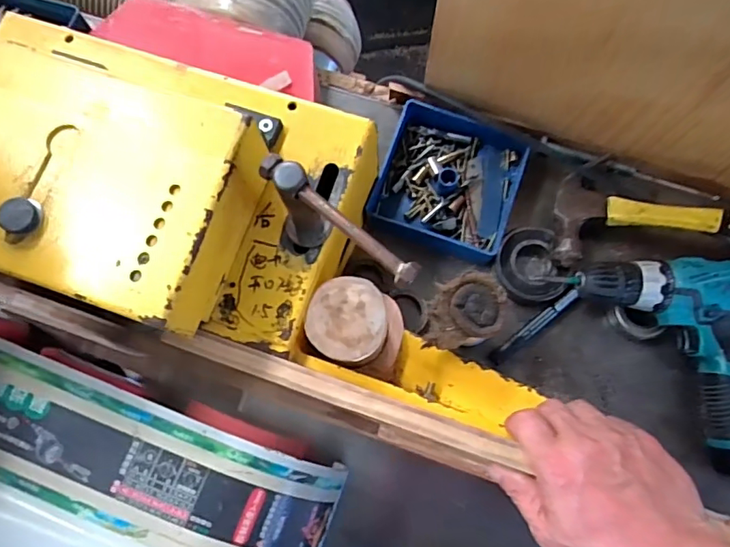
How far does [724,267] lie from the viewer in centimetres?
47.8

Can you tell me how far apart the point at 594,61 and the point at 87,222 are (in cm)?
42.2

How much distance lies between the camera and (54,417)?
1.190 feet

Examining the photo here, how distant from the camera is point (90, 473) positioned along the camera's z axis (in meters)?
0.354

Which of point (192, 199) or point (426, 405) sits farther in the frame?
point (426, 405)

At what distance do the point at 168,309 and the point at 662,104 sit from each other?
45.4 cm

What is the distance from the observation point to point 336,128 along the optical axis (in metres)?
0.434

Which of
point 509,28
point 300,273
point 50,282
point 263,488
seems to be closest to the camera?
point 50,282

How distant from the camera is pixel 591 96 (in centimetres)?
49.7

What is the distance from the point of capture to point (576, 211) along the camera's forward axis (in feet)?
1.718

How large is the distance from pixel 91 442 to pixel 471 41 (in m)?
0.446

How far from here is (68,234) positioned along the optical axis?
335 mm

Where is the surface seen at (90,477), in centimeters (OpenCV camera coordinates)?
(-18.4, 13.7, 35.3)

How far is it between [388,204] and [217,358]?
0.257 metres

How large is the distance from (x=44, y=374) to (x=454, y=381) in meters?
0.322

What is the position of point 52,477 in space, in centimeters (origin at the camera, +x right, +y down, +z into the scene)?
(-21.0, 13.8, 35.5)

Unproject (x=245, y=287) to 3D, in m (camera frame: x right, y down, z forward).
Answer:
(-0.091, 0.011, 0.403)

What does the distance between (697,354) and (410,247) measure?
28.3 cm

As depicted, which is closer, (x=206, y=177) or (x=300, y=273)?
(x=206, y=177)

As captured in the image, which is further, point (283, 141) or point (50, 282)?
point (283, 141)

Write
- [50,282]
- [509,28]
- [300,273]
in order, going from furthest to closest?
[509,28], [300,273], [50,282]

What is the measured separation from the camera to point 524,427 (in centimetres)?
36.8

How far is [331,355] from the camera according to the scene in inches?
15.61
